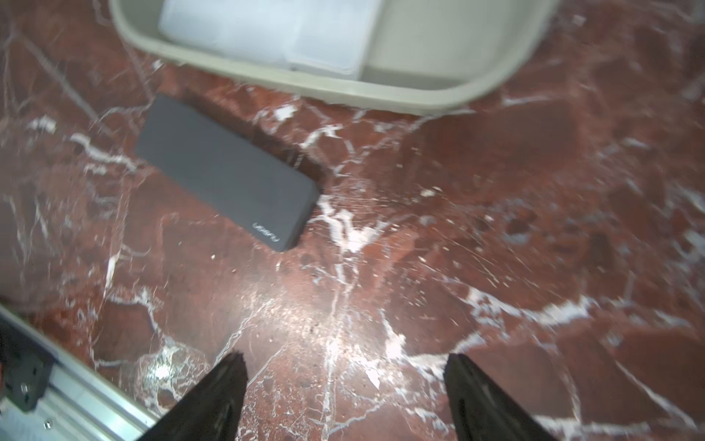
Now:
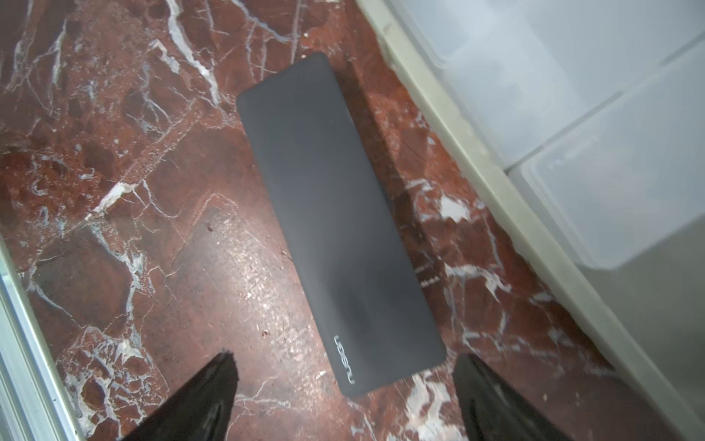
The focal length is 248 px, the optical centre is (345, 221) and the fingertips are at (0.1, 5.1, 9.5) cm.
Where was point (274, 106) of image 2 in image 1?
[153, 137]
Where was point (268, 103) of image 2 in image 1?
[149, 139]
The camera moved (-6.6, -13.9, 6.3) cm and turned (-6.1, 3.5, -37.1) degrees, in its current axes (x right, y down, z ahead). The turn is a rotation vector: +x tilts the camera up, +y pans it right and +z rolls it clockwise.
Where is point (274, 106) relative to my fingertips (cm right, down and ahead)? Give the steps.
In image 1: (153, 137)
Lens distortion: small
With the camera's turn undone = (153, 137) rotated by (6.1, -3.5, 37.1) degrees = (225, -14)
Shift in y = -14 - 106 = -120 px
Pixels from centre = -14 - 221 = -235 px
Depth = (focal length * move down - pixels from centre * move ahead) / shift = (248 * (-13.9) - (-235) * 6.3) / (-120) = (-3447.2 - (-1480.5)) / (-120) = -1966.7 / (-120) = 16.4 cm
Right of the camera: about -4.7 cm
Down from the camera: about -7.1 cm
From the fingertips = (right, down, depth) - fingertips = (-4.7, -7.1, 16.4) - (0.1, 5.1, 9.5) = (-4.8, -12.2, 6.9) cm
Would the fingertips close on that exact spot? no
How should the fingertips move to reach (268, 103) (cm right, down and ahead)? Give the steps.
In image 1: (149, 139)
Lens distortion: small
With the camera's turn undone = (149, 139) rotated by (6.1, -3.5, 37.1) degrees = (220, -15)
Shift in y = -15 - 103 = -118 px
Pixels from centre = -15 - 221 = -236 px
Depth = (focal length * move down - pixels from centre * move ahead) / shift = (248 * (-13.9) - (-236) * 6.3) / (-118) = (-3447.2 - (-1486.8)) / (-118) = -1960.4 / (-118) = 16.6 cm
Right of the camera: about -5.2 cm
Down from the camera: about -7.4 cm
From the fingertips = (right, down, depth) - fingertips = (-5.2, -7.4, 16.6) - (0.1, 5.1, 9.5) = (-5.3, -12.5, 7.1) cm
Would the fingertips close on that exact spot? no
